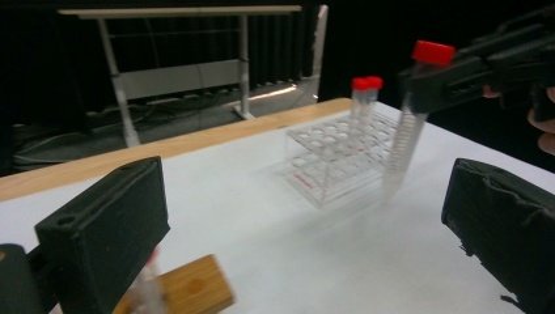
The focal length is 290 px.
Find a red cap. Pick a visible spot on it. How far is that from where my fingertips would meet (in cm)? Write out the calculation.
Where the fingertips would meet: pixel (301, 176), depth ≈ 11.4 cm
Red cap: pixel (431, 52), depth ≈ 16.9 cm
Forward = object depth − fingertip depth = 16.9 − 11.4 = 5.5 cm
Right of the fingertips ≈ 8.2 cm
Down from the fingertips ≈ -7.0 cm
Distance = √(forward² + right² + down²) = √(5.5² + 8.2² + (-7.0)²) = 12.1 cm
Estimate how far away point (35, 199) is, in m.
0.342
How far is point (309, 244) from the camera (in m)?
0.305
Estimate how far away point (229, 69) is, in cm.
183.0
